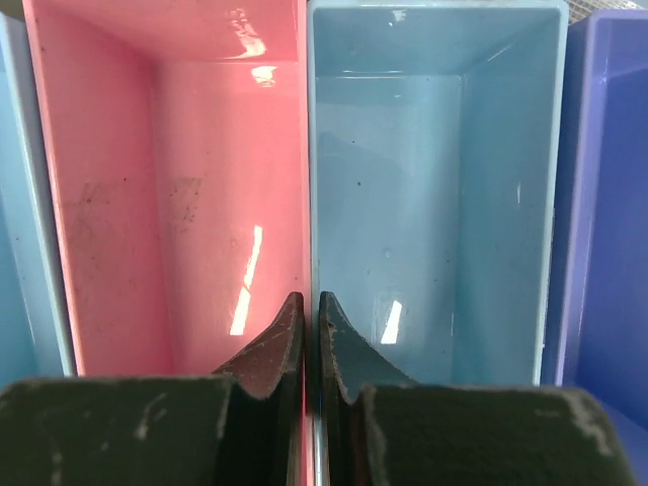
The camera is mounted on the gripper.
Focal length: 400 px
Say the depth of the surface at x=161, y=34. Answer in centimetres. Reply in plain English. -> The surface at x=161, y=34 sits 14.6 centimetres from the camera.
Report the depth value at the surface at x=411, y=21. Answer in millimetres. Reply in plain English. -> Relative to the camera, the surface at x=411, y=21 sits at a depth of 129 millimetres.
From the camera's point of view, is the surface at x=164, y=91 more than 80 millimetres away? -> Yes
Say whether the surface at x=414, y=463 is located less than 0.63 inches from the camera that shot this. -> No
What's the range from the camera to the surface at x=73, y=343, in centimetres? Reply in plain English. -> Along the camera's viewing axis, the surface at x=73, y=343 is 14.0 centimetres out.
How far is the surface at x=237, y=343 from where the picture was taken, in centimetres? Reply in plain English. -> In this image, the depth of the surface at x=237, y=343 is roughly 20.0 centimetres.
